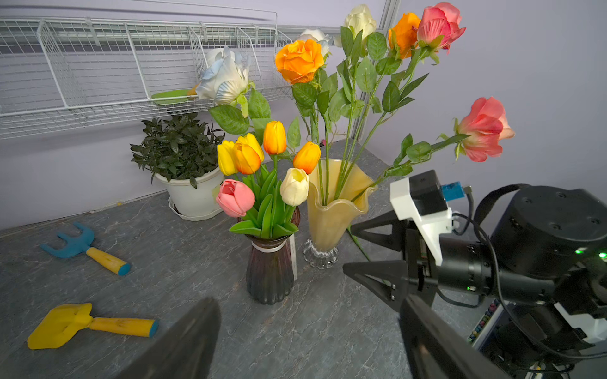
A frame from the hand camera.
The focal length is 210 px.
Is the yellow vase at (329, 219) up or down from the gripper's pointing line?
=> The gripper should go down.
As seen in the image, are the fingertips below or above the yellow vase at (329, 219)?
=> In the image, the fingertips are below the yellow vase at (329, 219).
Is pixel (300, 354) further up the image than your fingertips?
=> No.
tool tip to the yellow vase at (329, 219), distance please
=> About 29.7 cm from the yellow vase at (329, 219).
